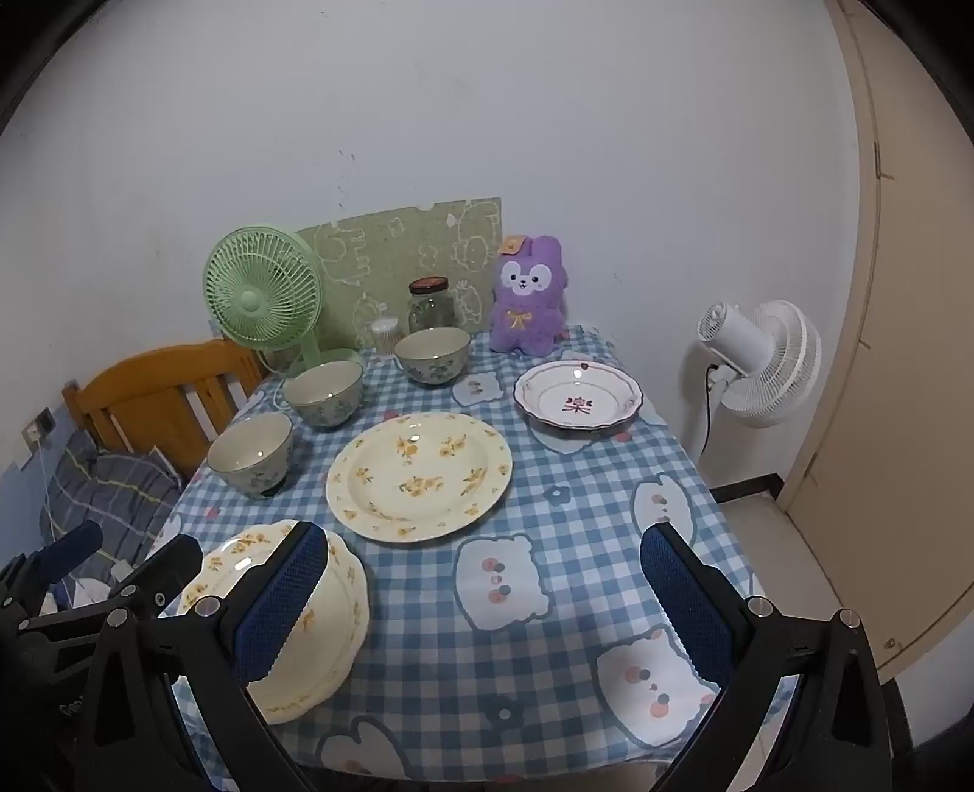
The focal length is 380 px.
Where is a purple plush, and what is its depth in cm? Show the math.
Location: (529, 279)
Opposite edges: (494, 293), (561, 297)
Apparent size = √((561 - 494)² + (297 - 293)²) = 67 px
Physical size ≈ 12.0 cm
Distance from the camera = focal length · physical size / apparent size = 380 · 12.0 / 67 = 68.1 cm
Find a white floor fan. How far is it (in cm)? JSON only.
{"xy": [769, 348], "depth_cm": 58.9}
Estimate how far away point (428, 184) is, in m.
0.592
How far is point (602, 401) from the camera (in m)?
0.517
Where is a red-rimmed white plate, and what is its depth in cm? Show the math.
Location: (570, 394)
Opposite edges: (514, 390), (642, 399)
Apparent size = √((642 - 514)² + (399 - 390)²) = 128 px
Physical size ≈ 17.7 cm
Distance from the camera = focal length · physical size / apparent size = 380 · 17.7 / 128 = 52.5 cm
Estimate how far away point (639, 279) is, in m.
0.718
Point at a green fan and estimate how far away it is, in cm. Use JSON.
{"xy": [262, 276], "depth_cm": 44.5}
